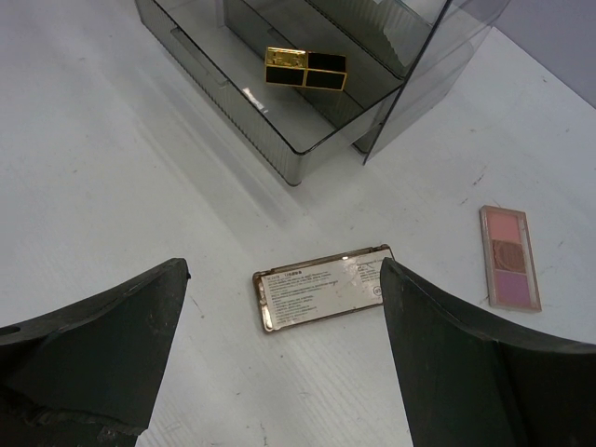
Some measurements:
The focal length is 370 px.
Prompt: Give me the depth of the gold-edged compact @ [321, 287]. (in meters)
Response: ~0.312 m.

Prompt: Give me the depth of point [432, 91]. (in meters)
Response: ~0.372 m.

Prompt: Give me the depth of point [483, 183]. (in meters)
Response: ~0.397 m.

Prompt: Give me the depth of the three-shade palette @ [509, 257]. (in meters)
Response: ~0.355 m.

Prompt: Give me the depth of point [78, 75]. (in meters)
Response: ~0.382 m.

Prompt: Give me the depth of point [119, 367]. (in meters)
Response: ~0.095 m.

